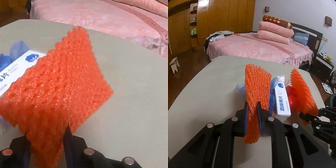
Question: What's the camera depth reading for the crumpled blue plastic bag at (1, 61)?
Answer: roughly 176 mm

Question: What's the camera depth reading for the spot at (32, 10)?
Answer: roughly 1143 mm

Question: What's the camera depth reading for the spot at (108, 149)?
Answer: roughly 139 mm

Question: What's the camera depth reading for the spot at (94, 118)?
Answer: roughly 167 mm

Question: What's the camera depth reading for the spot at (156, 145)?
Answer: roughly 145 mm

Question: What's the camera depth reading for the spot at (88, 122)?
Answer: roughly 161 mm

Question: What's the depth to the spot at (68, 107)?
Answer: roughly 110 mm

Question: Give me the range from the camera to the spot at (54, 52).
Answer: roughly 122 mm

